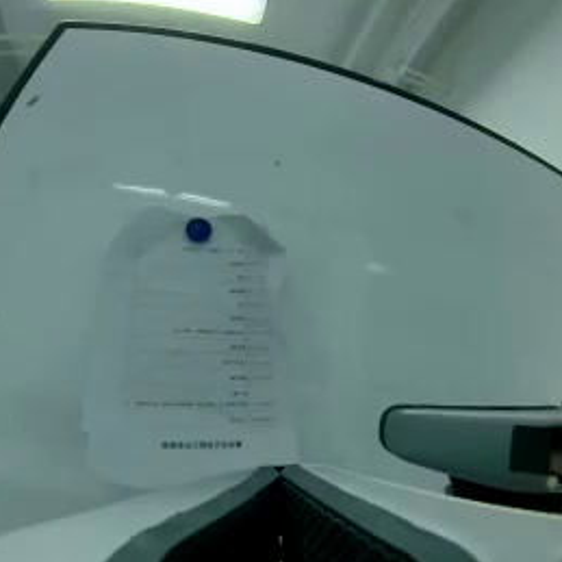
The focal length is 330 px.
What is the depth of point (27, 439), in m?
0.274
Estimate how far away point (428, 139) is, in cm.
52.4
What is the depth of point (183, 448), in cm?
30.5
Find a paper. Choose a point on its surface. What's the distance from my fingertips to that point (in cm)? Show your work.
Where the fingertips would meet: pixel (293, 459), depth ≈ 11.0 cm
Paper: pixel (192, 354), depth ≈ 33.5 cm
Forward = object depth − fingertip depth = 33.5 − 11.0 = 22.5 cm
Right of the fingertips ≈ -9.1 cm
Down from the fingertips ≈ -0.5 cm
Total distance = √(forward² + right² + down²) = √(22.5² + (-9.1)² + (-0.5)²) = 24.3 cm
